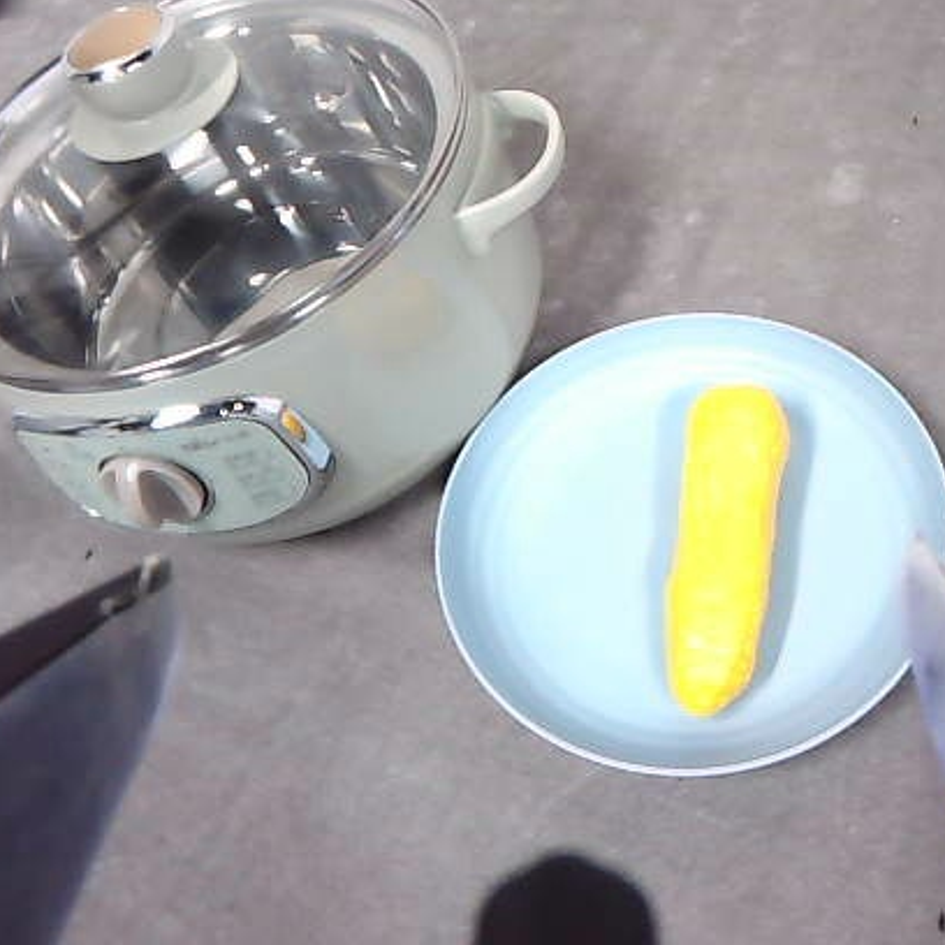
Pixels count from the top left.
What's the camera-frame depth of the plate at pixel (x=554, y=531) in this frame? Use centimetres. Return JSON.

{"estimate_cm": 43.8}

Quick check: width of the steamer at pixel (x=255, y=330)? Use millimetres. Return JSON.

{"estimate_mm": 237}

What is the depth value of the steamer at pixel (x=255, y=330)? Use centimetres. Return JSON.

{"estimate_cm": 36.1}

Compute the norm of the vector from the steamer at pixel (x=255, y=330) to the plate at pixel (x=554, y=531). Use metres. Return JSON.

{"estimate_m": 0.152}

